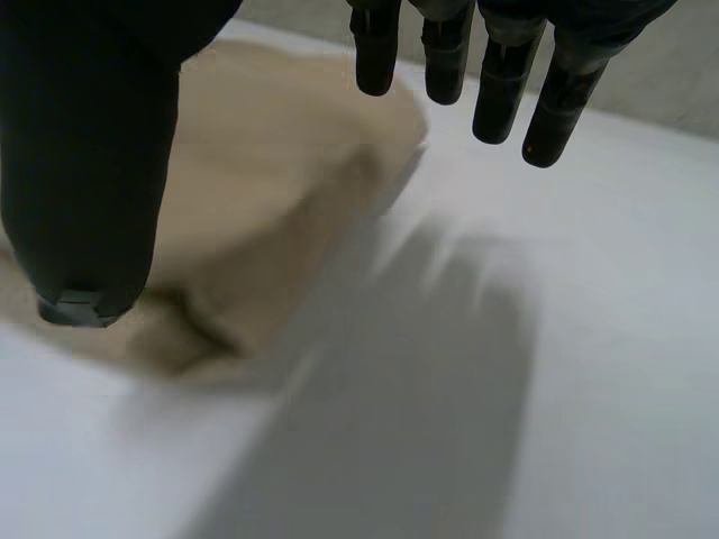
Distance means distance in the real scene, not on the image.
pixel (502, 172)–pixel (698, 429) distance: 23.7 cm.
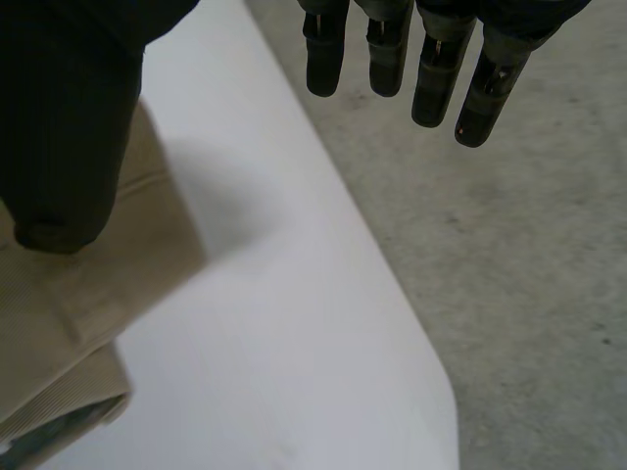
pixel (271, 319)–pixel (277, 178) distance: 14.8 cm.
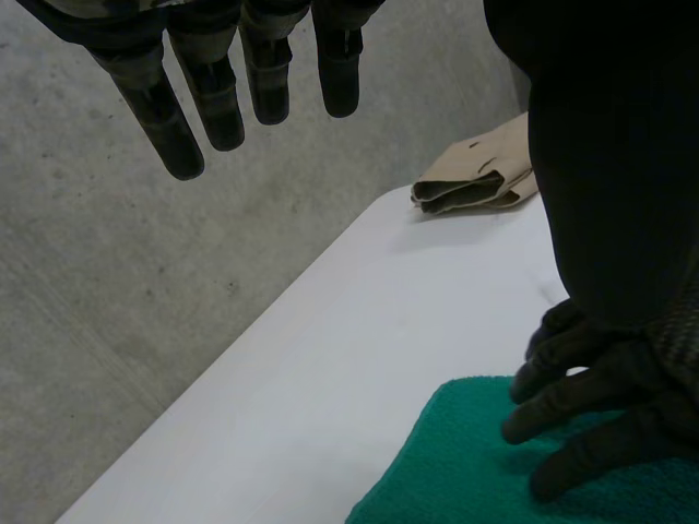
pixel (190, 221)–pixel (376, 419) distance: 47.3 cm.
